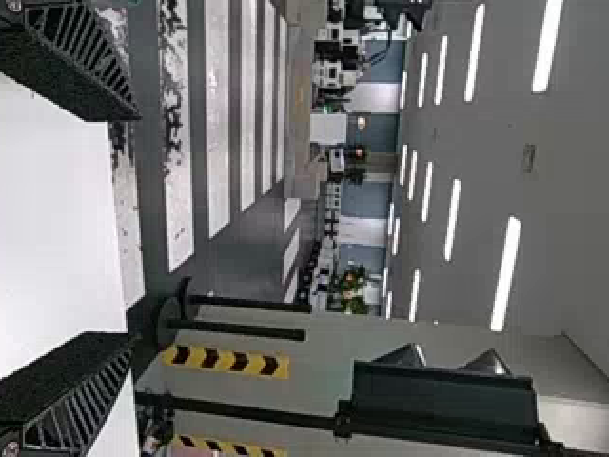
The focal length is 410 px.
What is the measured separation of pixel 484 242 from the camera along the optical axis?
16.112 feet

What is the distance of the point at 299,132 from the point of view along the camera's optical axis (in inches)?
281.14

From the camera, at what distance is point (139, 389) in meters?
2.313

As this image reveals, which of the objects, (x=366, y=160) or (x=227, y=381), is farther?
(x=366, y=160)

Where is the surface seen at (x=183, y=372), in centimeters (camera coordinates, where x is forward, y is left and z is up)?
(262.3, 77.8, -92.5)

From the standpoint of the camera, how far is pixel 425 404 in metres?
1.690

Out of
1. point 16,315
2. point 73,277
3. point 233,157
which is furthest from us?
point 233,157

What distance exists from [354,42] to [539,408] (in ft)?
27.961

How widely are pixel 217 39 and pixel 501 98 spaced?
3281 mm

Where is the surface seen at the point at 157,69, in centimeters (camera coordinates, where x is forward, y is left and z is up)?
(223.7, 81.5, 88.0)

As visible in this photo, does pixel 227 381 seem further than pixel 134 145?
Yes

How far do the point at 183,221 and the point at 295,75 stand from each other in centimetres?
472.4

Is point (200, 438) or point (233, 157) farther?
point (233, 157)

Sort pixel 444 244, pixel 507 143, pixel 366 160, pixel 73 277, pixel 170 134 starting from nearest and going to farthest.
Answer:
pixel 73 277, pixel 170 134, pixel 507 143, pixel 444 244, pixel 366 160

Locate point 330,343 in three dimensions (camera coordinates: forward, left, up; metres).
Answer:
(2.802, -0.171, -0.779)

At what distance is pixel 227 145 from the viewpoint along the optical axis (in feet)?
11.761

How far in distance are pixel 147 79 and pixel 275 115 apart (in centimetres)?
350.0

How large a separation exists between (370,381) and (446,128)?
6.571m

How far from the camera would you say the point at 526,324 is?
366.6 centimetres

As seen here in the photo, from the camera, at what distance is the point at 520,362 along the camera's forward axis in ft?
8.725

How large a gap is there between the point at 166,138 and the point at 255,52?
7.630 ft

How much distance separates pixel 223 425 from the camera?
104.44 inches

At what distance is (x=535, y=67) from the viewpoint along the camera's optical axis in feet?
12.624
